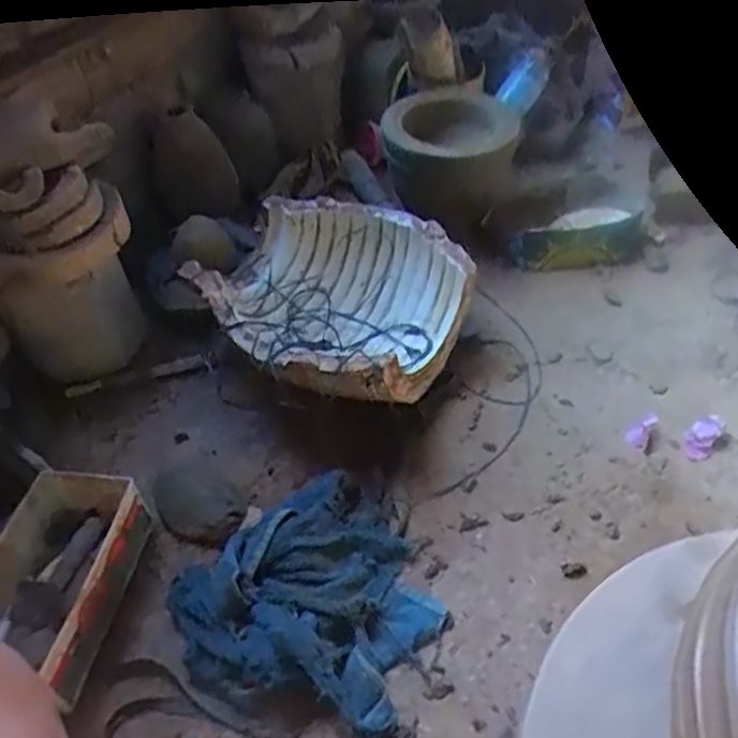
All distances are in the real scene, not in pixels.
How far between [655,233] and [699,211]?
116mm

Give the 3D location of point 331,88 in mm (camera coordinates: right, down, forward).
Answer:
(-64, -484, 1223)

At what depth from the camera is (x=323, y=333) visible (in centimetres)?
101.3

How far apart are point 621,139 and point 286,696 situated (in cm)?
113.5

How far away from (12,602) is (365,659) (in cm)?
38.3

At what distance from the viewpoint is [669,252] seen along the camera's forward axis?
1153 millimetres

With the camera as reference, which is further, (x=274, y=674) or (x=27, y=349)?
(x=27, y=349)

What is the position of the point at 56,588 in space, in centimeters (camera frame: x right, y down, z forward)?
(-34.6, 24.3, 78.4)

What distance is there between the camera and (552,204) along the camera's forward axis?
118.7 cm

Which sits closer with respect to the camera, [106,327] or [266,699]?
[266,699]

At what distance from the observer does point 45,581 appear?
78.5 cm

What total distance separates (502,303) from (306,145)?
0.436 m

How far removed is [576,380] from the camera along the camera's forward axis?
987mm

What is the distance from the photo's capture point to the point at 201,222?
3.489 ft

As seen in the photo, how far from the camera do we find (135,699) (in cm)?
73.0

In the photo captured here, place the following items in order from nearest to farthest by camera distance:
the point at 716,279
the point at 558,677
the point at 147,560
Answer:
the point at 558,677, the point at 147,560, the point at 716,279

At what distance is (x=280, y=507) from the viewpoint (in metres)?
0.793

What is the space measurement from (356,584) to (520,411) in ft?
1.090

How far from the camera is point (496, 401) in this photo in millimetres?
967

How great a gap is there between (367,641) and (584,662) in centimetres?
31.0

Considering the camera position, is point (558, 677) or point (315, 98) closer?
point (558, 677)

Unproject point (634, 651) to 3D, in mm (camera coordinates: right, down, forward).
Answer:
(176, 187, 469)

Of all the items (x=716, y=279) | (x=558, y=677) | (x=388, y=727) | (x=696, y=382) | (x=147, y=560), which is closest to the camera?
(x=558, y=677)
